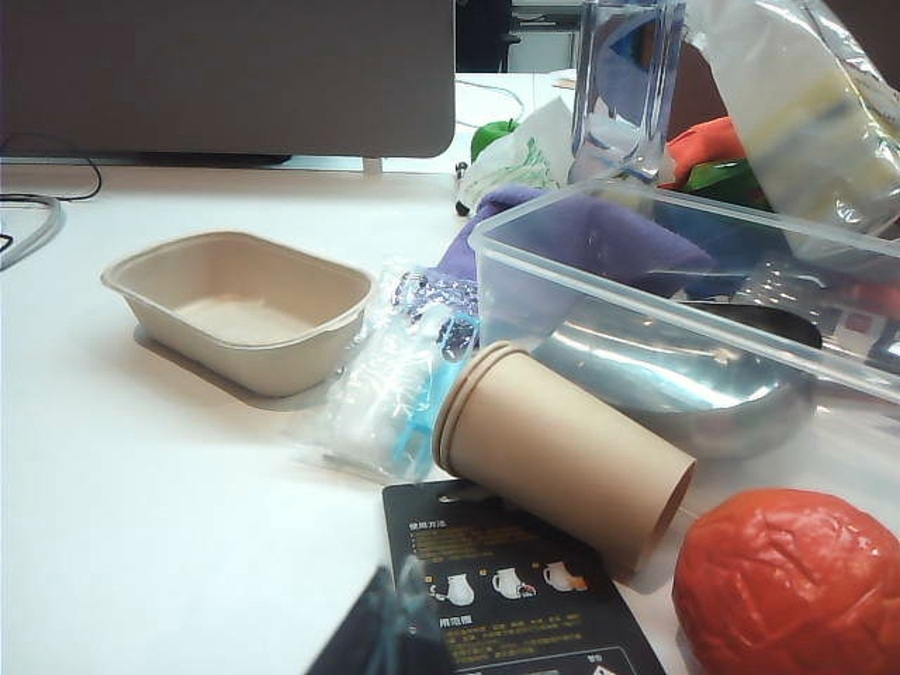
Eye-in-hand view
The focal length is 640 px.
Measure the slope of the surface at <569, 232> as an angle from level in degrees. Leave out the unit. 89
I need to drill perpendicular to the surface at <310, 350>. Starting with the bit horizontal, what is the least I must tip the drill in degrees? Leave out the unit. 18
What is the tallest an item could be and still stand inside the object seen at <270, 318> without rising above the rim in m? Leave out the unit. 0.047
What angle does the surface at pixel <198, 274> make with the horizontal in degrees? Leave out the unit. 80
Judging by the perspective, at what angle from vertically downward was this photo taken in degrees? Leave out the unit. 59
